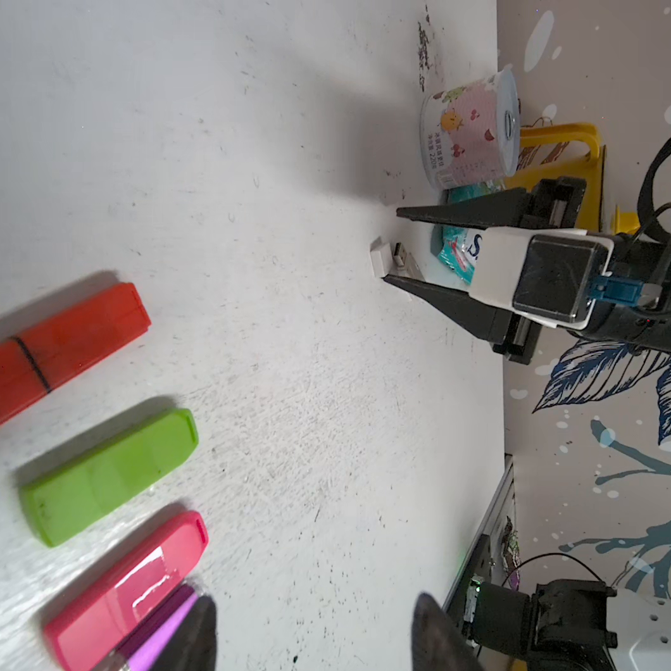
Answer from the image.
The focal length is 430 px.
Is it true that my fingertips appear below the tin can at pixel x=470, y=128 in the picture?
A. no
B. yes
B.
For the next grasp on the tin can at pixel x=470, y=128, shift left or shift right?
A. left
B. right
B.
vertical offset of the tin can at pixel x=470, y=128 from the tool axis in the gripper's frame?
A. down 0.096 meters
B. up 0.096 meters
B.
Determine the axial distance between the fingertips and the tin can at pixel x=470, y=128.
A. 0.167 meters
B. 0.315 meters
B.
